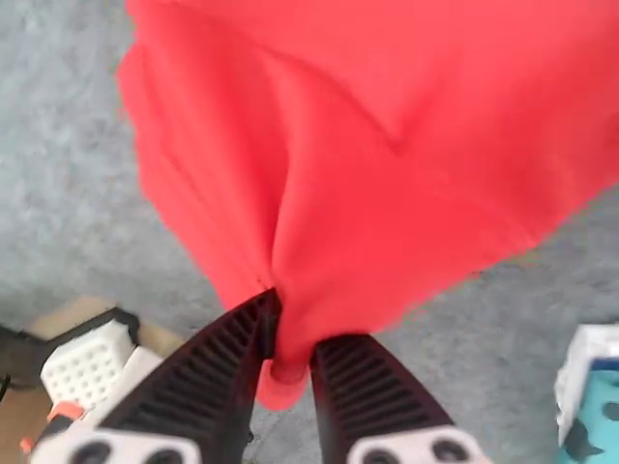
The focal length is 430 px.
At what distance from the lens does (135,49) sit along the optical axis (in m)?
0.17

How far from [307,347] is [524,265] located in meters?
0.14

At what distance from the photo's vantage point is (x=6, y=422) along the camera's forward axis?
11.00 inches

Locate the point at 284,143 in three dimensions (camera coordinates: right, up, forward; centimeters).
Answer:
(-1.2, 3.3, 15.9)

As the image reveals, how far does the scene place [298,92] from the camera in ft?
0.51

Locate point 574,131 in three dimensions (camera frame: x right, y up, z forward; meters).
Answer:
(0.095, 0.037, 0.162)

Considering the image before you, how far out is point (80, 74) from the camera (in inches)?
7.08

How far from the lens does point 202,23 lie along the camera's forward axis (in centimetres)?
15.1

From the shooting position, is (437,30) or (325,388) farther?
(437,30)

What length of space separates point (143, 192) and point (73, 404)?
0.15 meters

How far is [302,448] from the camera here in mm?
286

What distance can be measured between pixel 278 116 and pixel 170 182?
0.190 ft

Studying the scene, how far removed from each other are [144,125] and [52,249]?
0.09 meters

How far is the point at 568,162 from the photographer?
0.17m

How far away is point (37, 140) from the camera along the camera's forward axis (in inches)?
7.67

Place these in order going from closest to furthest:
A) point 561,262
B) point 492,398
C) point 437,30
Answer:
point 437,30 → point 561,262 → point 492,398

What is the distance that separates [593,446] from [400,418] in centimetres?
17.6

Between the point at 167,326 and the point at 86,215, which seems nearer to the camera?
the point at 86,215

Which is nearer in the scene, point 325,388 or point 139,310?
point 325,388

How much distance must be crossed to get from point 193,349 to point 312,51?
4.27 inches

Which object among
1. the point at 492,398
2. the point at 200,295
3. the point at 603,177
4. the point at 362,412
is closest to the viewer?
the point at 362,412

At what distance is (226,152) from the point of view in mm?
161

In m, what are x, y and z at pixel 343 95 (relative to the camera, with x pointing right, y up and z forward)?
(0.009, 0.050, 0.157)
